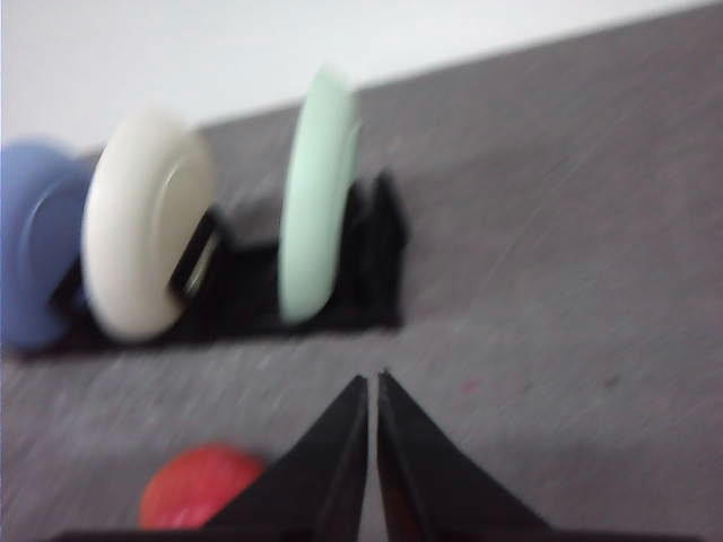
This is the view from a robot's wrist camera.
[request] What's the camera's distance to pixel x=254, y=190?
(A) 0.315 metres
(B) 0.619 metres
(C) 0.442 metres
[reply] (B)
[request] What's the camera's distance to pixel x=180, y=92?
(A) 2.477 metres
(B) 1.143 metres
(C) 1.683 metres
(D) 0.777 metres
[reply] (D)
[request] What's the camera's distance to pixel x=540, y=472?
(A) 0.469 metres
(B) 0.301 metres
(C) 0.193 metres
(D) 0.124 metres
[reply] (B)
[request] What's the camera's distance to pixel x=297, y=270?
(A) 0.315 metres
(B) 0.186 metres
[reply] (A)
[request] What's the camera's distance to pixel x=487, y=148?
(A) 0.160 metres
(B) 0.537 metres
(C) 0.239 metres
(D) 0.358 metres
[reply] (B)
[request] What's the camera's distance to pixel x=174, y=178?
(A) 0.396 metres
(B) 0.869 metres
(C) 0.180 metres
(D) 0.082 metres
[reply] (A)
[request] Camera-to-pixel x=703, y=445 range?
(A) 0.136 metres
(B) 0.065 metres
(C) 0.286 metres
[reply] (C)
